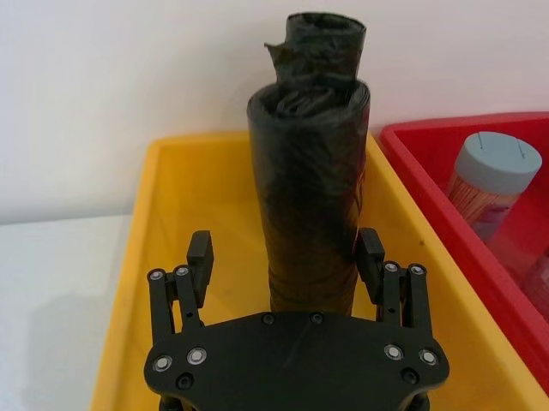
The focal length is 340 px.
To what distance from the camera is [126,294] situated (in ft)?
0.569

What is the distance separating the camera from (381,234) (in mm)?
256

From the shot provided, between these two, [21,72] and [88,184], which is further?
[88,184]

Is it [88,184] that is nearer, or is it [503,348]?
[503,348]

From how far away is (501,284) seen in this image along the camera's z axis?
176 mm

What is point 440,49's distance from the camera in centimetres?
26.2

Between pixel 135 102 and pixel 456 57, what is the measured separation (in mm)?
256

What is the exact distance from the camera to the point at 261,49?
0.245m

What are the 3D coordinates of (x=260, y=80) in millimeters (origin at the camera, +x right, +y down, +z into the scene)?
(-10, -98, 261)

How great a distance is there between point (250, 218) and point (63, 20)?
0.195 meters

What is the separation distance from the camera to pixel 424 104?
11.52 inches

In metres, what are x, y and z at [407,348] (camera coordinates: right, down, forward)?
(0.042, 0.044, 0.104)

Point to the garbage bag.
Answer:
(309,189)

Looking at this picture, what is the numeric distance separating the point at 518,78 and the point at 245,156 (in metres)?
0.244

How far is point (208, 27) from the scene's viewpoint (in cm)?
23.1

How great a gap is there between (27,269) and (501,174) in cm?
36.0

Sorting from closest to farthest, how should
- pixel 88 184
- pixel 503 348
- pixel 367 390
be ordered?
pixel 367 390 < pixel 503 348 < pixel 88 184

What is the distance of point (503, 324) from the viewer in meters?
0.174
